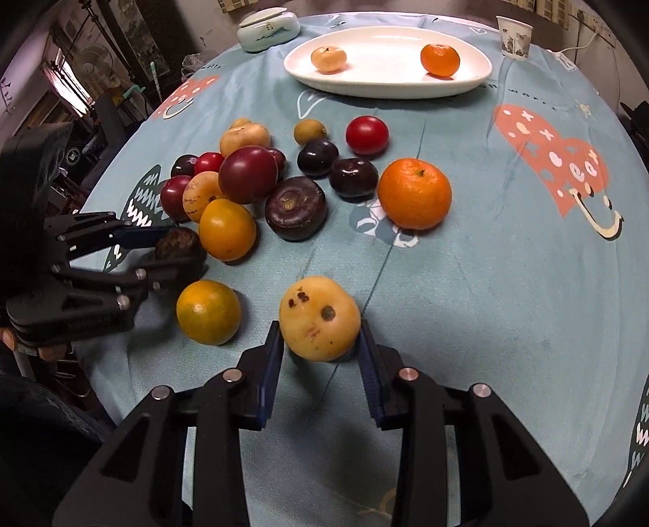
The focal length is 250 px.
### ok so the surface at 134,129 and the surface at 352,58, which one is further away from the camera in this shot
The farther one is the surface at 134,129.

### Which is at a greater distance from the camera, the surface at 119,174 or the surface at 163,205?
Looks like the surface at 119,174.

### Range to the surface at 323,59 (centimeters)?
About 21.6 cm.

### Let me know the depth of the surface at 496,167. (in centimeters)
The surface at 496,167 sits about 14.6 cm away.

